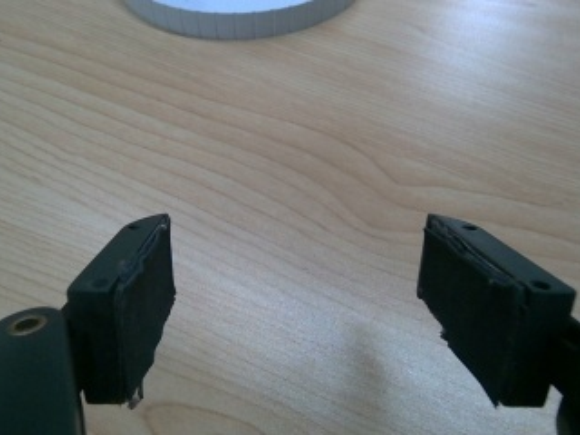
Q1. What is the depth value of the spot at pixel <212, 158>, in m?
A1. ~0.174 metres

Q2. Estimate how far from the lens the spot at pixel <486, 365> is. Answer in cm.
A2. ~7.6 centimetres

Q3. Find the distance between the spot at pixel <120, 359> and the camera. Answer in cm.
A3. ~6.5 centimetres

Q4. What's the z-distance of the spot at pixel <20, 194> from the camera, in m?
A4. ~0.160 metres

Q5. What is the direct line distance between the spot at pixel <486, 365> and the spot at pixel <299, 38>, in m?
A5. ~0.193 metres

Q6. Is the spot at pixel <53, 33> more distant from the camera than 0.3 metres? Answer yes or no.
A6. No

